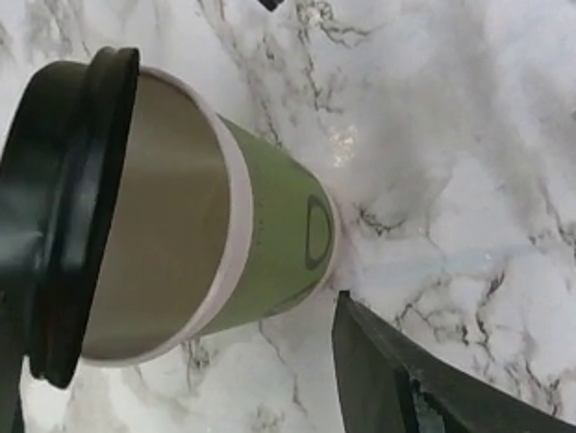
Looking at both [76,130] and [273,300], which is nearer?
[76,130]

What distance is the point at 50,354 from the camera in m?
0.159

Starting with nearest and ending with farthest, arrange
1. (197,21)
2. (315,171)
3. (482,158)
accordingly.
1. (482,158)
2. (315,171)
3. (197,21)

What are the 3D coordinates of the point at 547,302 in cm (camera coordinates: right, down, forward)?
(8.8, 3.0, 26.0)

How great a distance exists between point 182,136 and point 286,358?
14.1 centimetres

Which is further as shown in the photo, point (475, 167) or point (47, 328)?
point (475, 167)

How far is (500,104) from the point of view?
0.273 m

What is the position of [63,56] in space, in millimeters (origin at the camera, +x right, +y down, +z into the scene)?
(-117, -84, 370)

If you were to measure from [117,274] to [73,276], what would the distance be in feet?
0.071

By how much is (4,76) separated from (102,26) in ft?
0.235

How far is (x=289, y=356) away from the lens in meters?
0.300

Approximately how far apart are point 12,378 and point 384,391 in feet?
0.238

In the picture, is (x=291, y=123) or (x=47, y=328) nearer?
(x=47, y=328)

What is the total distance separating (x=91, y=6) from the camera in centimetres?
36.5

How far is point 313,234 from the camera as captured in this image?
257 mm

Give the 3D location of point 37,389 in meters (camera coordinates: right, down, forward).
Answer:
(-0.128, 0.089, 0.359)

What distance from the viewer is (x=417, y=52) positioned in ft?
0.944

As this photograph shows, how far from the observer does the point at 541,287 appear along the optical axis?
10.29 inches

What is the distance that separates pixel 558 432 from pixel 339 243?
0.685 feet

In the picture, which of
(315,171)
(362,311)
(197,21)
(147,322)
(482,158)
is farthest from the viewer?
(197,21)

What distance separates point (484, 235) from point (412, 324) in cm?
4.2

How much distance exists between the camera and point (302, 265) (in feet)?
0.826

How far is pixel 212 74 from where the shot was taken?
0.328 m
